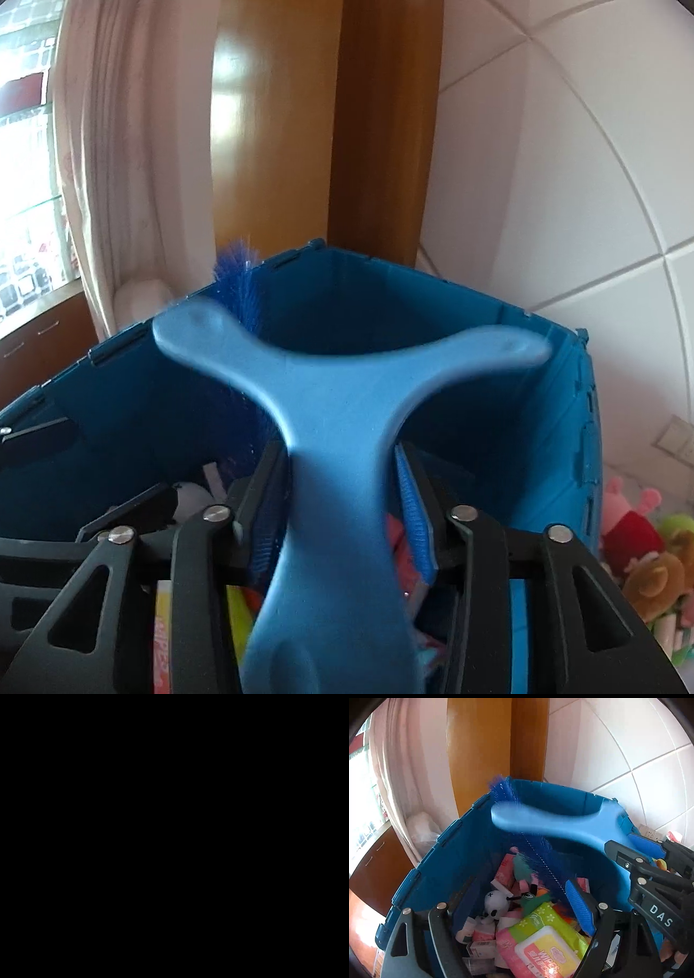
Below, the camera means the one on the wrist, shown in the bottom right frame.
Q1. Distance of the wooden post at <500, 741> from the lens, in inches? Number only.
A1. 14.4

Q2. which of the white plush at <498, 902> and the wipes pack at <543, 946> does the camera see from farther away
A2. white plush

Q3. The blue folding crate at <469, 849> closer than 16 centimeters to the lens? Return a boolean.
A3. False

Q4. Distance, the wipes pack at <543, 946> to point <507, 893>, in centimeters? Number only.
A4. 19.4

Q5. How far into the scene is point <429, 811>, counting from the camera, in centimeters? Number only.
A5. 93.4

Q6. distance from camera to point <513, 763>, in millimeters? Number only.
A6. 445

